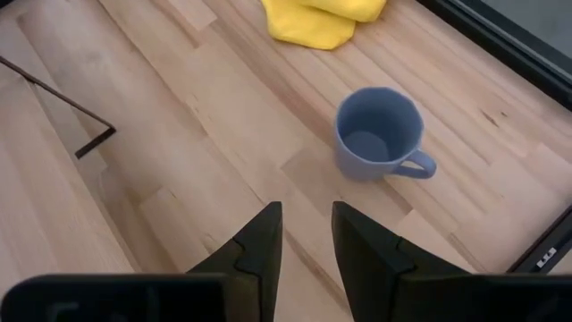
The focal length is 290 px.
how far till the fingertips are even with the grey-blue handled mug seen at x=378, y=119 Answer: about 10.0 inches
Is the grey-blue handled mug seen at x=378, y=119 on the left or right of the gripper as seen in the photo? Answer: right
